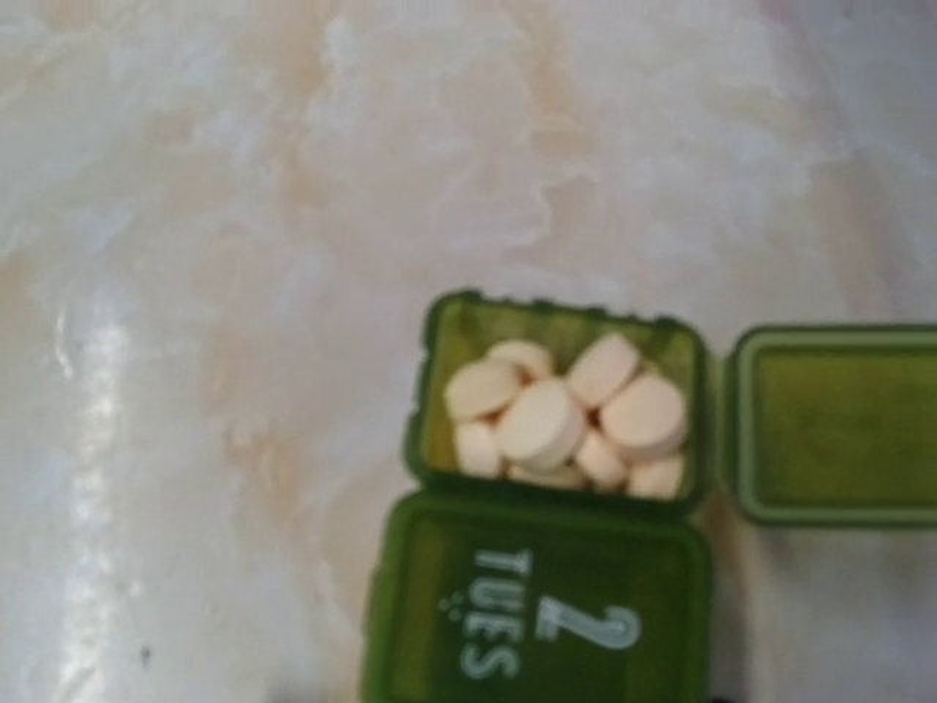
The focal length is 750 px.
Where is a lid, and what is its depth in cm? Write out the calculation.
Position in the image: (502, 601)
Edges: (372, 596), (709, 596)
Apparent size = 709 - 372 = 337 px
True size ~ 4.2 cm
Distance from the camera = focal length * true size / apparent size = 750 * 4.2 / 337 = 9.3 cm
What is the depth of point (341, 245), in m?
0.13
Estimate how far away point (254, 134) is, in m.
0.14
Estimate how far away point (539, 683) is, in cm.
8.5
